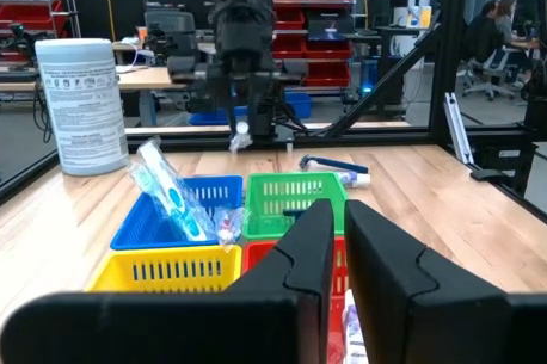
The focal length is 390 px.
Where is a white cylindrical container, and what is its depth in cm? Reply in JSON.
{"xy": [77, 60], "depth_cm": 57.4}
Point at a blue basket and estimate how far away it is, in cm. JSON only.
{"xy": [146, 233], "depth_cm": 38.8}
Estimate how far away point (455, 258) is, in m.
0.419
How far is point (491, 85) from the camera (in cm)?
418.9
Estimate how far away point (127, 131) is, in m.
0.797
